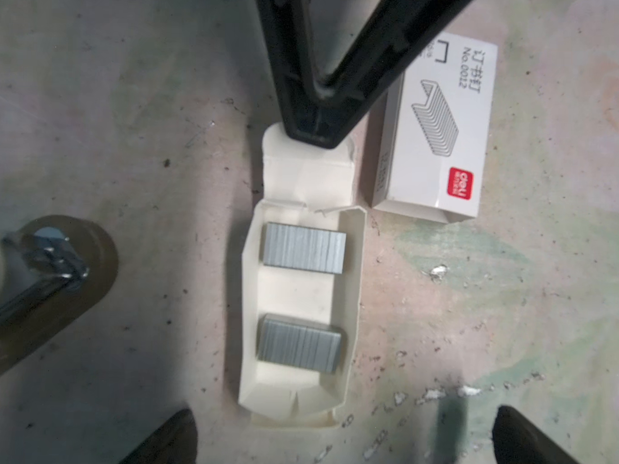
Q: Would a 10mm advance of the TCP along its approach vector fall short of the staples?
A: Yep
Q: How far must the fingertips go to be at the cream tray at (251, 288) in millimeters? Tell me briefly.
A: Roughly 47mm.
Q: What lateral offset separates the staples from the gripper's fingertips in millimeters? Tell me briefly.
A: Best guess: 11mm to the left.
Q: up or down in the picture so the gripper points at the staples
Answer in a sentence.
A: It's up.
